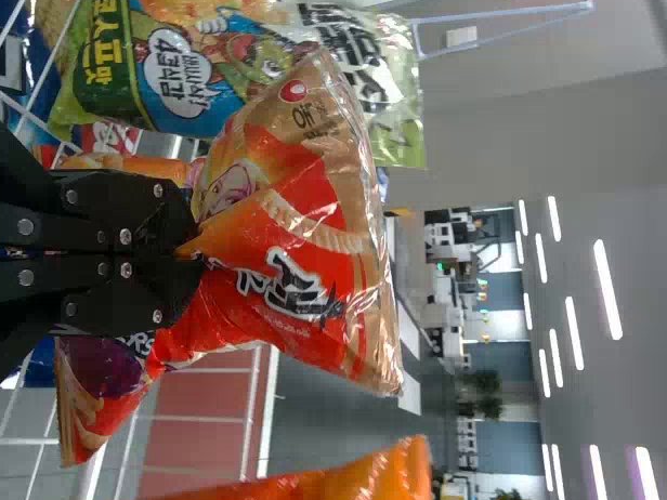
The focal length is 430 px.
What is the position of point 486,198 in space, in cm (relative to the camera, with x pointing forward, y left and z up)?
(218.3, -79.1, 26.6)

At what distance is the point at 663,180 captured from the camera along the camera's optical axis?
1.939m

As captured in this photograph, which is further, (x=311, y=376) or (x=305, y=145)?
(x=311, y=376)

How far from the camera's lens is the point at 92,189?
0.118 m

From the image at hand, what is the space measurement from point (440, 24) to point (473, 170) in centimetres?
66.1

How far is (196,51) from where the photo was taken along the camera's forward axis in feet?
0.817

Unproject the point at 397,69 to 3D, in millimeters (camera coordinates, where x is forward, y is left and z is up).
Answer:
(302, -46, 129)

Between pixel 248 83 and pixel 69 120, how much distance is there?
102 millimetres

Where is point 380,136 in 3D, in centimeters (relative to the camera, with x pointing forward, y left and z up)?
(27.7, -3.1, 7.4)

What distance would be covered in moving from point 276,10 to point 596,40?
1717mm

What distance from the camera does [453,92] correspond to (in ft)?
5.633

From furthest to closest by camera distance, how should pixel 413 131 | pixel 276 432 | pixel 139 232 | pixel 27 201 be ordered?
pixel 276 432, pixel 413 131, pixel 139 232, pixel 27 201

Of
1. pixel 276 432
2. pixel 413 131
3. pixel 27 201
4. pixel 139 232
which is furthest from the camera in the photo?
pixel 276 432

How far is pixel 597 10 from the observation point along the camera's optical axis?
1.543 meters

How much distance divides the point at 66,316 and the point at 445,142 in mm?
1935

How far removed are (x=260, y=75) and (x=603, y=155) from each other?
6.689 feet

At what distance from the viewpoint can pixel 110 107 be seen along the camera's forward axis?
23.8cm

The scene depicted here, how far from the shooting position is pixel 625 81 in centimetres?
153.4

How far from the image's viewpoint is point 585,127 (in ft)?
5.666

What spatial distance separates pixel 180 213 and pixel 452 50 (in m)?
1.832

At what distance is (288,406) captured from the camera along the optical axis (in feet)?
8.215

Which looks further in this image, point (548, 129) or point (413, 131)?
point (548, 129)
